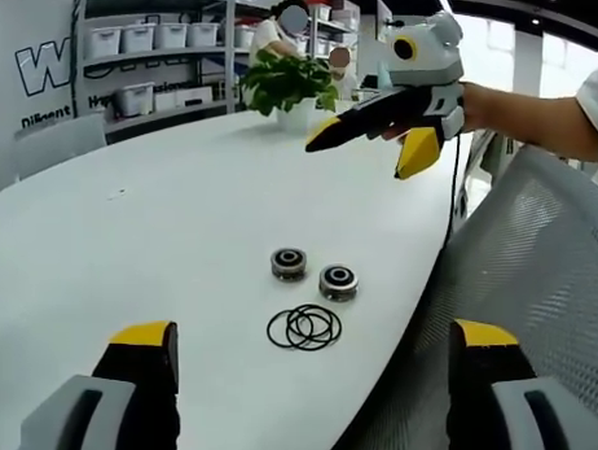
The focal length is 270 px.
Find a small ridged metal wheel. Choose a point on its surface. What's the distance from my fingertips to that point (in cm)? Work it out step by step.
Where the fingertips would meet: at (333, 329), depth: about 11.6 cm
Small ridged metal wheel: at (287, 261), depth: about 30.1 cm
Forward = object depth - fingertip depth = 30.1 - 11.6 = 18.5 cm
Right of the fingertips: about -4.6 cm
Down from the fingertips: about 0.9 cm
Straight-line distance = sqrt(forward^2 + right^2 + down^2) = sqrt(18.5^2 + (-4.6)^2 + 0.9^2) = 19.1 cm
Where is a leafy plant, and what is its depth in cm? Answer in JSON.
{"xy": [280, 82], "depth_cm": 86.1}
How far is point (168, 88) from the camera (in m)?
2.38
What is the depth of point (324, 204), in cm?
47.3
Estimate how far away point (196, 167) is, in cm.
61.3
